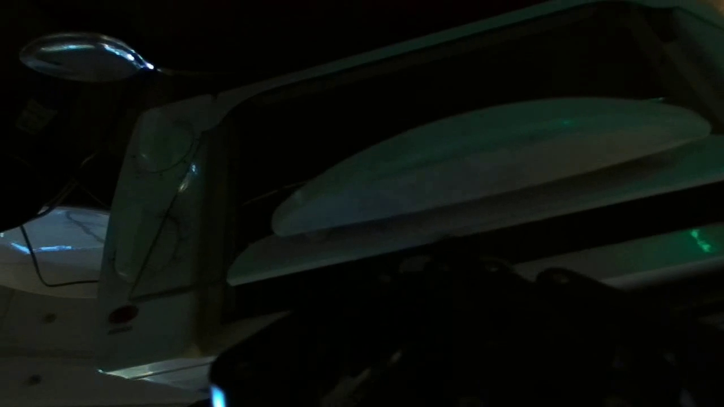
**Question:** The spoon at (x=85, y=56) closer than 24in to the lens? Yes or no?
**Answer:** yes

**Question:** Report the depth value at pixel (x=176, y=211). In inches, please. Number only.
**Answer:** 9.4

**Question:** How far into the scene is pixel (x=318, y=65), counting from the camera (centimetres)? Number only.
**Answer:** 28.4

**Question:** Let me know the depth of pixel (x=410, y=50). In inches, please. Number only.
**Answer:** 10.8

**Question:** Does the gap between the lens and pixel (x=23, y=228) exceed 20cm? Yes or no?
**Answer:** yes

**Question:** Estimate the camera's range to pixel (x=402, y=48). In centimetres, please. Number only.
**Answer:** 27.5

